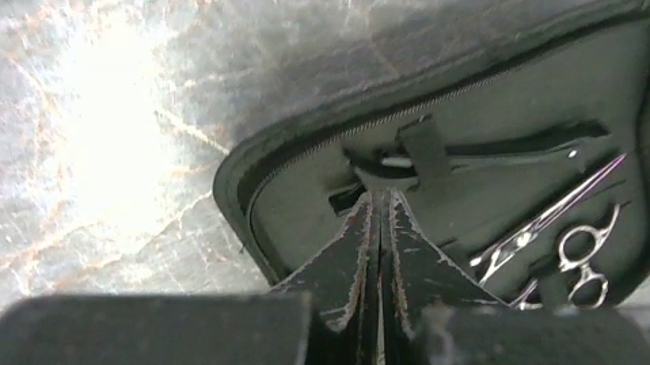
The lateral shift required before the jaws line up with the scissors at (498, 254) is 6.0 cm right.
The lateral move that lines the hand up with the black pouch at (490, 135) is 5.1 cm right.
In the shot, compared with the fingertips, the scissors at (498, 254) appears lower.
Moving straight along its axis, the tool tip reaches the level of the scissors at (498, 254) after 5.1 cm.
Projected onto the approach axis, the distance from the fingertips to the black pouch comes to 8.4 cm.
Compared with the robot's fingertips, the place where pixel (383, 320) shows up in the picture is lower.
